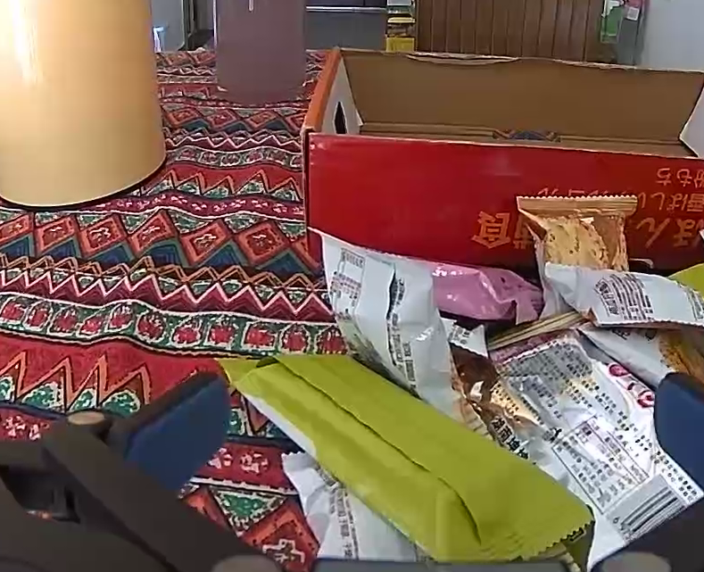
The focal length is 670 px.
[request] What's the distance from my viewpoint to the spot at [648, 241]? A rough figure will do. Answer in a sentence.
[reply] Seen from the camera, the spot at [648, 241] lies at a depth of 33 centimetres.
[request] The spot at [592, 329] or the spot at [41, 332]: which one is farther away from the camera? Answer in a sentence.
[reply] When the spot at [592, 329] and the spot at [41, 332] are compared by camera distance, the farther is the spot at [41, 332].
[request] Is the spot at [331, 231] nearer to the camera than the spot at [233, 440], or the other way round? Answer in a sentence.
[reply] Of the spot at [331, 231] and the spot at [233, 440], the one nearer the lens is the spot at [233, 440].
[request] What's the distance from my viewpoint to the spot at [383, 235]? A rough figure will do. Answer in a sentence.
[reply] The camera is separated from the spot at [383, 235] by 34 centimetres.
[request] So how far away from us is the spot at [679, 240] in this picture? A rough figure will do. Answer in a sentence.
[reply] In this image, the depth of the spot at [679, 240] is roughly 33 centimetres.
[request] Distance, the spot at [331, 231] to the spot at [648, 241]? A rough figure will do. Answer in a sentence.
[reply] The Euclidean distance from the spot at [331, 231] to the spot at [648, 241] measures 17 centimetres.
[request] Give me the direct distance from the spot at [679, 240] to the spot at [233, 440]. A rough figure will do. Answer in a sentence.
[reply] The Euclidean distance from the spot at [679, 240] to the spot at [233, 440] measures 25 centimetres.
